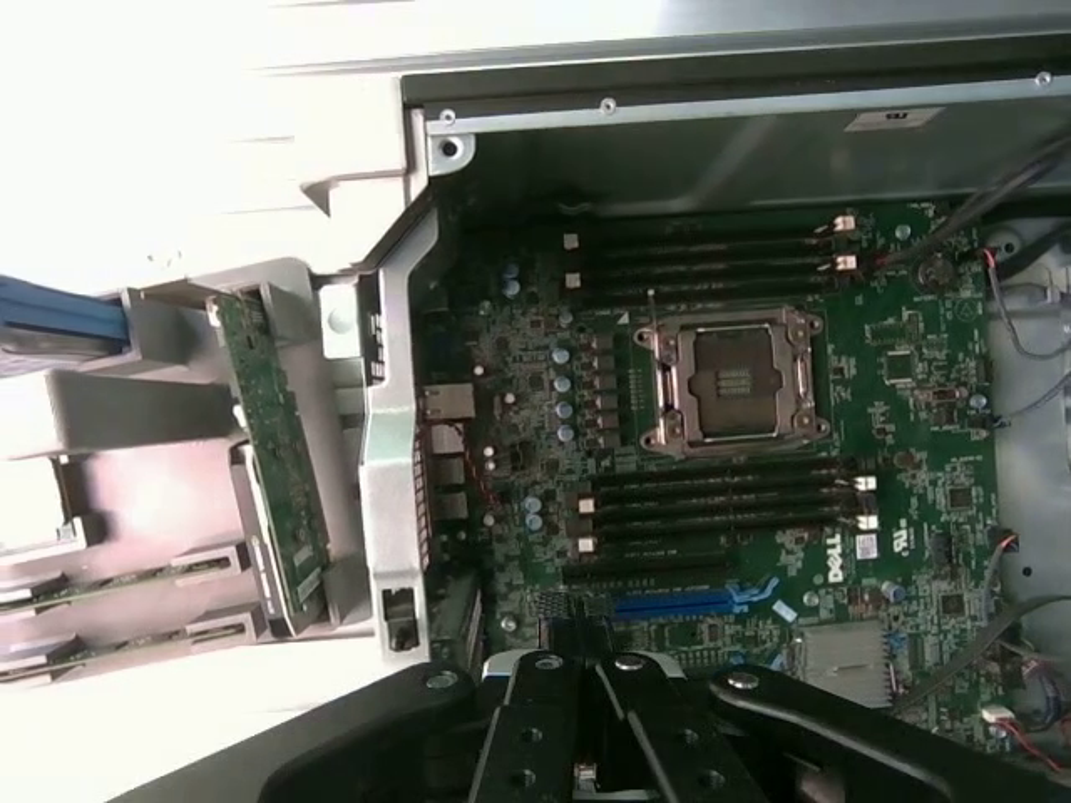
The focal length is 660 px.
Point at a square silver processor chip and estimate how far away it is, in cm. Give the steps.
Location: (733, 383)
Edges: (656, 388), (811, 376)
Span in the image = sqrt((811 - 656)^2 + (388 - 376)^2) = 155 px
True span: about 8.4 cm
Depth = focal length * true span / span in the image = 660 * 8.4 / 155 = 35.8 cm
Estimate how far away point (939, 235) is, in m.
0.302
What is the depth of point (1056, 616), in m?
0.361
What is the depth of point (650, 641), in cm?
35.5
